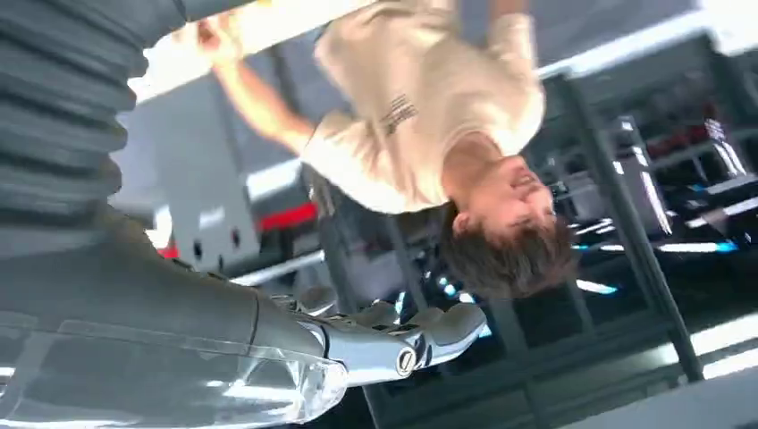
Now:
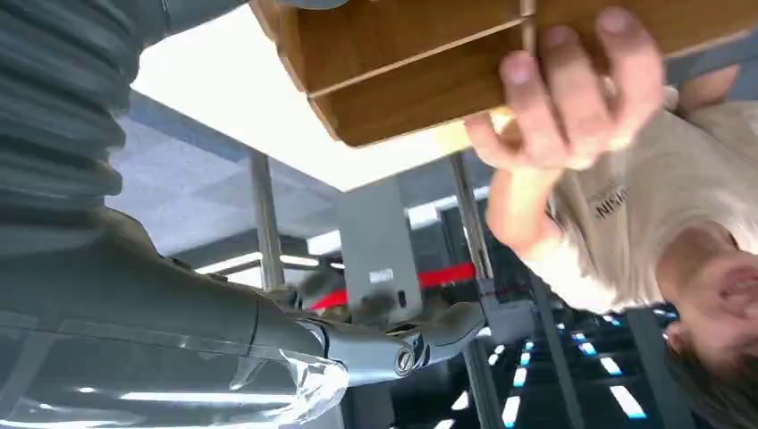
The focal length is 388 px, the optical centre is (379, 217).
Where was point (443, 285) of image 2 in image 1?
[282, 229]
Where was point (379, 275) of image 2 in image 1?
[210, 217]
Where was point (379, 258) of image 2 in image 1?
[208, 201]
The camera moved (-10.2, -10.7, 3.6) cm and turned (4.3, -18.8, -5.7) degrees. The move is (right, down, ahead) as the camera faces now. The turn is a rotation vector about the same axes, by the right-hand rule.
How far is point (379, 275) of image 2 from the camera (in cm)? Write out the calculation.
Same point in image 1: (210, 217)
Lens distortion: small
Without the rotation = (210, 217) rotated by (-4.3, 18.8, 5.7) degrees = (346, 236)
Shift in y = 236 - 275 = -39 px
Pixels from centre = 236 - 217 = 19 px
Depth = (focal length × move down - pixels from centre × move ahead) / shift = (388 × (-10.7) - 19 × 3.6) / (-39) = (-4151.6 - 68.4) / (-39) = -4220 / (-39) = 108.2 cm
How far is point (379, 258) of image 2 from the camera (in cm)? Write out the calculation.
Same point in image 1: (208, 201)
Lens distortion: small
Without the rotation = (208, 201) rotated by (-4.3, 18.8, 5.7) degrees = (346, 221)
Shift in y = 221 - 258 = -37 px
Pixels from centre = 221 - 217 = 4 px
Depth = (focal length × move down - pixels from centre × move ahead) / shift = (388 × (-10.7) - 4 × 3.6) / (-37) = (-4151.6 - 14.4) / (-37) = -4166 / (-37) = 112.6 cm
